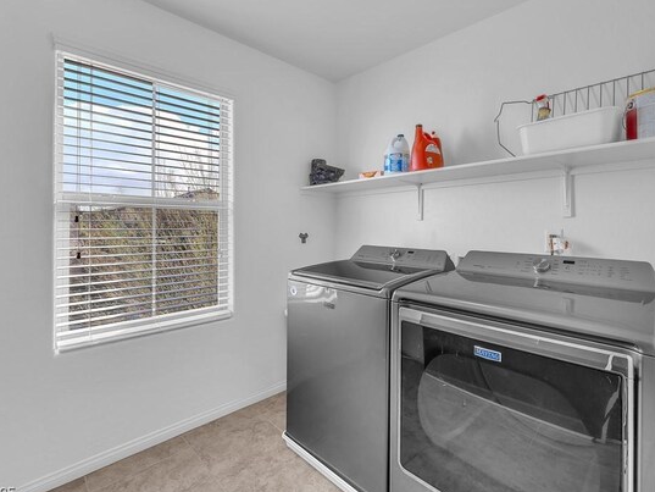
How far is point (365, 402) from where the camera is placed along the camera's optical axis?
61.6 inches

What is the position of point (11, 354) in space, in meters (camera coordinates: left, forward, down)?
(1.41, 1.56, 0.49)

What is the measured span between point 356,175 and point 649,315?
6.83 ft

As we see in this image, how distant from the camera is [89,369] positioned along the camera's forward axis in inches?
69.6

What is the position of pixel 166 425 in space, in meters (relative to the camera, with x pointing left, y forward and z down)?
(0.95, 2.04, 1.06)

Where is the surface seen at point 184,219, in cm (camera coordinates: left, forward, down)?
(88, 213, -17)

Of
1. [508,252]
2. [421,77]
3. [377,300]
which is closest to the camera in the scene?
[377,300]

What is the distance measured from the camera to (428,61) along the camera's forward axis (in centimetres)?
225

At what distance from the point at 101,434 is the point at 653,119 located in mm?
2910

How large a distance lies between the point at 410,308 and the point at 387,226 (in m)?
1.19

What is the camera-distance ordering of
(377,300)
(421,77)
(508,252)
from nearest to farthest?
(377,300) < (508,252) < (421,77)

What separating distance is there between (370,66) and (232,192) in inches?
56.3

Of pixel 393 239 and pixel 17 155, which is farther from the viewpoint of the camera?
pixel 393 239

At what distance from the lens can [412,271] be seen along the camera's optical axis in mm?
1822

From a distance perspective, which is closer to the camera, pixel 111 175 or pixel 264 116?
pixel 111 175

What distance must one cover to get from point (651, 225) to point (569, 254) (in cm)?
33

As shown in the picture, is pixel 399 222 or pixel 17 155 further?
pixel 399 222

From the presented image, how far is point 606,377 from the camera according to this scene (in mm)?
928

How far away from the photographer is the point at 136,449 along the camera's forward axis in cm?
192

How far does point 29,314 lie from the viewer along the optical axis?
161 centimetres

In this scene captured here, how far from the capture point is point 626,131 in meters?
1.42

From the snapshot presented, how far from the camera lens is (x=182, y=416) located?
6.91ft

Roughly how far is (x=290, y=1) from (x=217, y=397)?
242 cm
